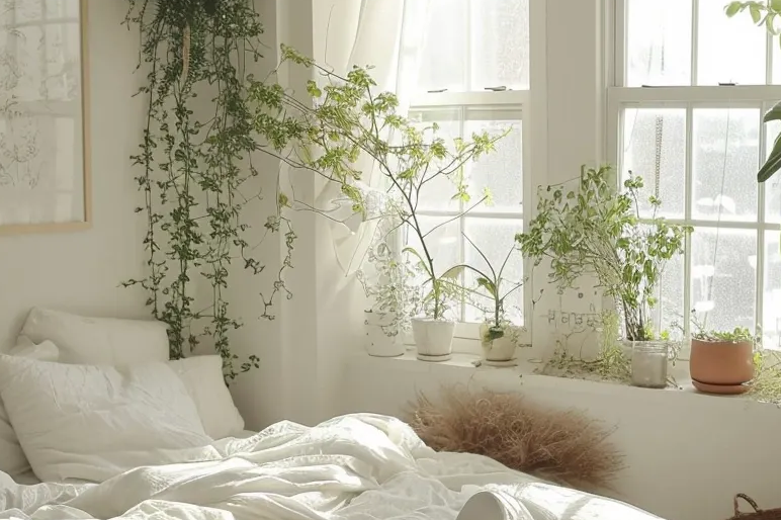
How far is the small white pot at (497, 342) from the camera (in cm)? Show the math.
Endpoints: (500, 326), (500, 366)
Real size ~ 14.2 cm
Size in pixels = 366 - 326 = 40 px
Focal length ~ 1290 px
Distance from the camera = focal length * real size / size in pixels = 1290 * 14.2 / 40 = 457.9 cm
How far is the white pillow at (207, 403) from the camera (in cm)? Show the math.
Endpoints: (194, 356), (224, 439)
Real size ~ 30.5 cm
Size in pixels = sqrt((224 - 194)**2 + (439 - 356)**2) = 88 px
Distance from the camera = focal length * real size / size in pixels = 1290 * 30.5 / 88 = 447.1 cm
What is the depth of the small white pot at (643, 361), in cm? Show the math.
Endpoints: (646, 339), (646, 388)
Real size ~ 15.9 cm
Size in pixels = 388 - 339 = 49 px
Distance from the camera = focal length * real size / size in pixels = 1290 * 15.9 / 49 = 418.6 cm
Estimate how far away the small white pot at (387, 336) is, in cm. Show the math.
Endpoints: (384, 312), (384, 358)
Real size ~ 16.9 cm
Size in pixels = 358 - 312 = 46 px
Distance from the camera = focal length * real size / size in pixels = 1290 * 16.9 / 46 = 473.9 cm
